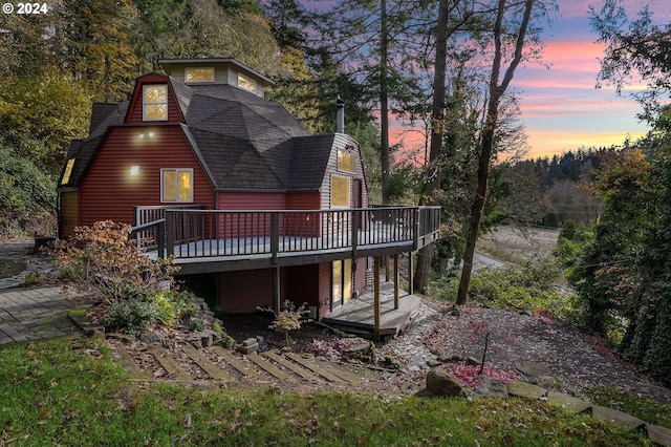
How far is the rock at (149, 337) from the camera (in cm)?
582.6
